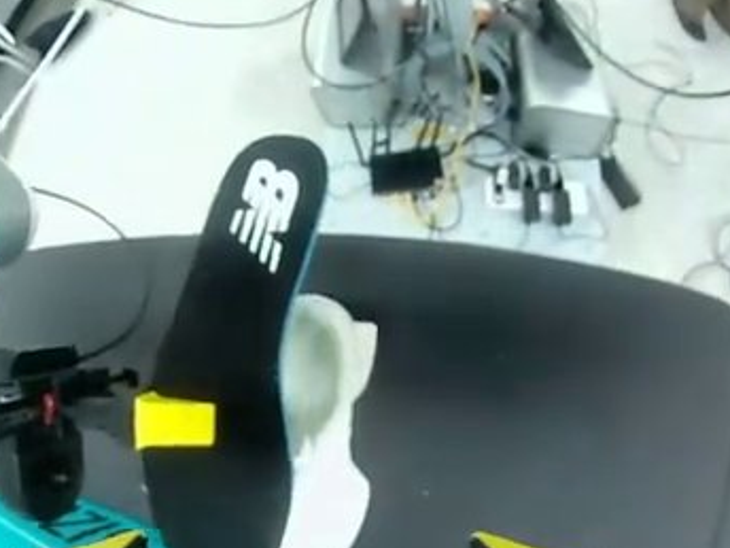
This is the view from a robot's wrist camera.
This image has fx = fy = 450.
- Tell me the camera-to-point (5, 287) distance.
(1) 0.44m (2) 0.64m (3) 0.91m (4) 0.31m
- 2
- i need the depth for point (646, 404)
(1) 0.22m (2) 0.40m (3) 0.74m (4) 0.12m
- 2
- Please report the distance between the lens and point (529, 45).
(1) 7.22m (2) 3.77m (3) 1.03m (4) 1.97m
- 3
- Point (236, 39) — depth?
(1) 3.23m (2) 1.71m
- 2
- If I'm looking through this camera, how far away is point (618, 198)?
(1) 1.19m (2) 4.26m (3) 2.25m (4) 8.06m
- 1
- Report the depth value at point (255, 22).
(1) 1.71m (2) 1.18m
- 1
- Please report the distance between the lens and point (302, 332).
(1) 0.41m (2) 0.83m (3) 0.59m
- 1
